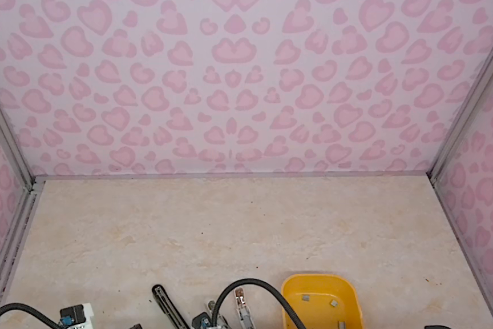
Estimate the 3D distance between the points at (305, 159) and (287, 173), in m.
0.068
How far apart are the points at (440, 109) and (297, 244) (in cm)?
51.3
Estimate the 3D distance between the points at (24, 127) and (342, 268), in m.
0.897
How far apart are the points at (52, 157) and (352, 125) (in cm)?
83.9
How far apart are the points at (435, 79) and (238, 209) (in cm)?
58.2
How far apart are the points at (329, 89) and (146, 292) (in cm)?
66.9
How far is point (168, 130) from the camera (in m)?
1.154
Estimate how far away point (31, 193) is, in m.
1.227
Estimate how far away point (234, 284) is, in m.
0.720
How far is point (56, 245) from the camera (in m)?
1.089
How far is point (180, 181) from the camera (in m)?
1.227
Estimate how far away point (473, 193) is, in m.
1.118
